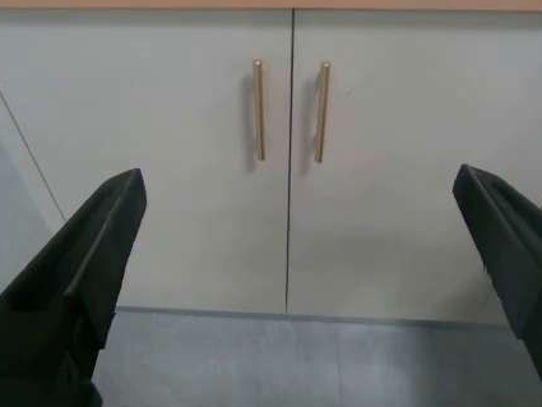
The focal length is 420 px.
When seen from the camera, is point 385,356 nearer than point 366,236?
No

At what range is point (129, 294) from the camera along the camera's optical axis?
911mm

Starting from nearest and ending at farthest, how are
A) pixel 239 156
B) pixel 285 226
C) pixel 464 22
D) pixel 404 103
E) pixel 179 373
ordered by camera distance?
pixel 464 22, pixel 404 103, pixel 239 156, pixel 285 226, pixel 179 373

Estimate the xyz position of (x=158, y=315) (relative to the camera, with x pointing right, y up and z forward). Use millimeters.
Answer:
(-291, -291, 1073)

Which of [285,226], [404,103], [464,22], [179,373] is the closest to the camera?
[464,22]

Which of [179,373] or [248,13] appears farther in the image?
[179,373]

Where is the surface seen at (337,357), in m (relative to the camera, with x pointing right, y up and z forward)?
(0.159, -0.370, 0.991)

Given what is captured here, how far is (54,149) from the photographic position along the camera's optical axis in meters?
0.636

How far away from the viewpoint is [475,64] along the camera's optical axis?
505mm

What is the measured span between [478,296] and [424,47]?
58.5 cm

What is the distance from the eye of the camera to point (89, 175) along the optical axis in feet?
2.203

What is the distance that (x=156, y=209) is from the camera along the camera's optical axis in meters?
0.719

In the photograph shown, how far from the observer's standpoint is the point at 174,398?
92.9 cm

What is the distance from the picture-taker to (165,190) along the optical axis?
2.261 ft

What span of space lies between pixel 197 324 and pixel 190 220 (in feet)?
1.395

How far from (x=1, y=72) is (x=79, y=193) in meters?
0.222

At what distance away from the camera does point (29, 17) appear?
19.33 inches

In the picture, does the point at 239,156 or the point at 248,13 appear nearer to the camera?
the point at 248,13

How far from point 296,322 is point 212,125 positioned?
0.640 meters

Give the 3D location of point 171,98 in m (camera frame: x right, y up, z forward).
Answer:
(-0.135, 0.142, 0.563)

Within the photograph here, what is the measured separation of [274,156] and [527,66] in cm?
34.9

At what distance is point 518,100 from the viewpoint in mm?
536

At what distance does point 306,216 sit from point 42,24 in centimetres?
47.0
